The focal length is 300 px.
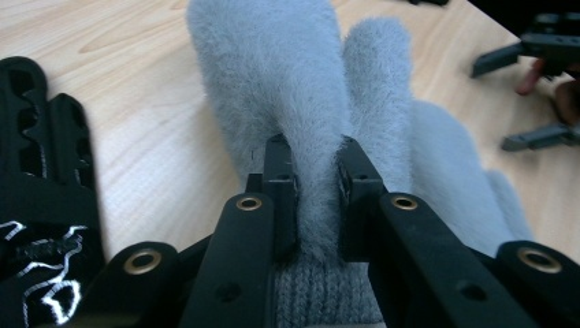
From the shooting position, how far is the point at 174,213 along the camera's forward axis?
167 millimetres

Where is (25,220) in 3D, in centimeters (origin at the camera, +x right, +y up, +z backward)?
(-12.3, -2.7, -13.7)

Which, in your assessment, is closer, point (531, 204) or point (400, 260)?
point (400, 260)

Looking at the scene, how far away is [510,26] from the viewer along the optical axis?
0.391 metres

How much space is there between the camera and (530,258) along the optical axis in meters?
0.061

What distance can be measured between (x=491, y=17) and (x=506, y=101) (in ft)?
0.541

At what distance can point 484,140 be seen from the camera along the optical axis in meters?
0.268

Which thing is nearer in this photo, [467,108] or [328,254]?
[328,254]

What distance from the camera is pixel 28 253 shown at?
13.4 centimetres

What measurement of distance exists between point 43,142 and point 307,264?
0.152m

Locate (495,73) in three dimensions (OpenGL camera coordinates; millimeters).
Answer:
(228, 100, -323)

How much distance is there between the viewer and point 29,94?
161 mm

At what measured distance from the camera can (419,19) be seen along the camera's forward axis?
330 millimetres

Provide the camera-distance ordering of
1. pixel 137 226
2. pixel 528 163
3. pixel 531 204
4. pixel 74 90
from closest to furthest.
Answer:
1. pixel 137 226
2. pixel 74 90
3. pixel 531 204
4. pixel 528 163

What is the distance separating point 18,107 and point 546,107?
0.454 m

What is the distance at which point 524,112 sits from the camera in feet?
0.996

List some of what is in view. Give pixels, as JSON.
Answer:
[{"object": "fluffy grey mitten", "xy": [301, 89]}]

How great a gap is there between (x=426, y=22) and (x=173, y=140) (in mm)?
307
